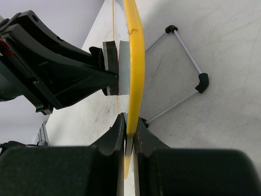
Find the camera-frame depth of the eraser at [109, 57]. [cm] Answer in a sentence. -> The depth of the eraser at [109, 57] is 19.8 centimeters.
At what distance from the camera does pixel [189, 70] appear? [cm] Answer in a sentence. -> Pixel [189, 70] has a depth from the camera of 22.2 centimeters.
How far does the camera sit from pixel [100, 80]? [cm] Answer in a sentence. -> The depth of pixel [100, 80] is 20.2 centimeters.
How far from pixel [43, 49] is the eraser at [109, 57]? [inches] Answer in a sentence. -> Between the eraser at [109, 57] and pixel [43, 49], the distance is 2.9 inches.
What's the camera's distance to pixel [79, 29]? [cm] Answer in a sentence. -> Looking through the camera, pixel [79, 29] is about 79.0 centimeters away.
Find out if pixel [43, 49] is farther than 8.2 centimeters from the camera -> Yep
